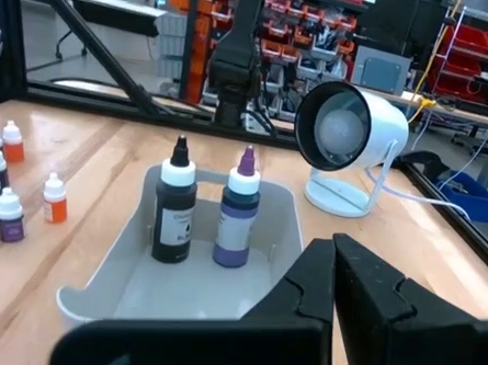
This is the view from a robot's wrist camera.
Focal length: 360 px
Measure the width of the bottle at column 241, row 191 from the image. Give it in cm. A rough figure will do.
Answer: approx. 3 cm
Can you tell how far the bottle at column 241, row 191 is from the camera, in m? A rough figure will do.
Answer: approx. 0.31 m
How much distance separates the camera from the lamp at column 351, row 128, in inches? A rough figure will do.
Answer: approx. 18 in
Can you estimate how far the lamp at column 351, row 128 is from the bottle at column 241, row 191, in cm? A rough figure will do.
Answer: approx. 20 cm
